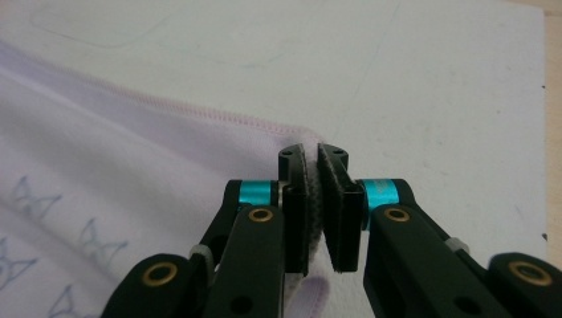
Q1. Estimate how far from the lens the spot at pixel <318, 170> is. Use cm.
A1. 10.1 centimeters

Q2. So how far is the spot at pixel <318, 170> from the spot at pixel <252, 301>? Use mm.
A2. 61 millimeters

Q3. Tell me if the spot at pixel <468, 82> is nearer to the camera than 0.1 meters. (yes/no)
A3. no

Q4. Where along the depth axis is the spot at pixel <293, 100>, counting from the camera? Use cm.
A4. 21.0 centimeters

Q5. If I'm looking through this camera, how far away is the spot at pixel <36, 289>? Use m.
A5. 0.140 meters

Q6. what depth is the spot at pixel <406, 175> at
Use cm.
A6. 17.0 centimeters

